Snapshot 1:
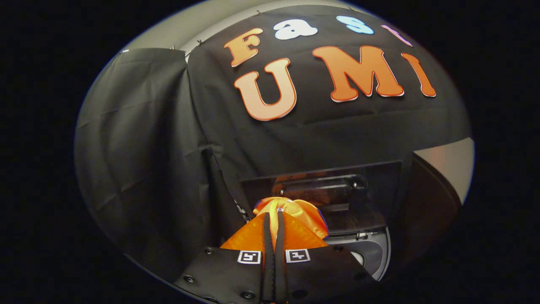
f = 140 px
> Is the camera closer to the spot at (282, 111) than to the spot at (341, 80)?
no
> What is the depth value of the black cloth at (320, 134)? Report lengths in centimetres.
60.4 cm
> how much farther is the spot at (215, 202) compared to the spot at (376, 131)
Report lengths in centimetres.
29.3 cm
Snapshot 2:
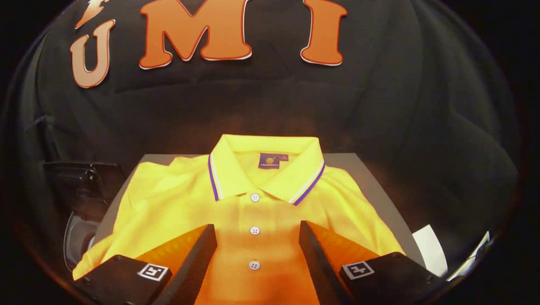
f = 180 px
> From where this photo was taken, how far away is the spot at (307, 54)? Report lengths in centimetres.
53.8 cm
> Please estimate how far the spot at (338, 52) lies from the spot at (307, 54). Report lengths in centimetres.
13.5 cm
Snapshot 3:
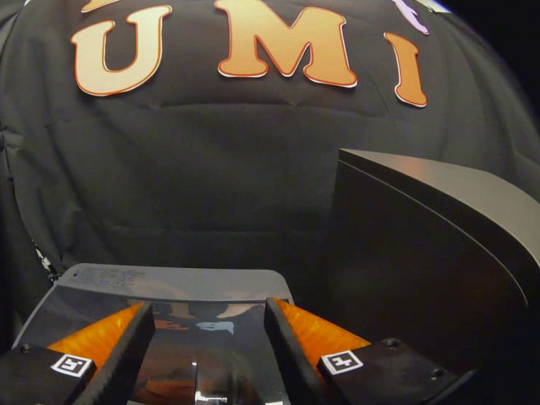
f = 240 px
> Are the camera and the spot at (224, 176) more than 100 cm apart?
no
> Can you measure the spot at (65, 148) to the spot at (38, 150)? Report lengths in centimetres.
10.9 cm
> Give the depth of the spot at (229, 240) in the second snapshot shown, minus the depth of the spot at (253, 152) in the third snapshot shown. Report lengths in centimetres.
-43.7 cm
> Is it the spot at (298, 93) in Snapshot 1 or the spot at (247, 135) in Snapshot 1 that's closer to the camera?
the spot at (298, 93) in Snapshot 1
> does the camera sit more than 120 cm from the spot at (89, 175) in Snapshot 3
no
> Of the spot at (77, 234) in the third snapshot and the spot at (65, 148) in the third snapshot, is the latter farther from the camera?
no
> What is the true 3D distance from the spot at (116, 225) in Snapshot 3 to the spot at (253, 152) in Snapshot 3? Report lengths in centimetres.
48.0 cm
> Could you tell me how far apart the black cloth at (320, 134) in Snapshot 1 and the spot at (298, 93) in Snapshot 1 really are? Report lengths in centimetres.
24.5 cm
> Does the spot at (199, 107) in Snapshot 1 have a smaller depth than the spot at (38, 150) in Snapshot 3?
no
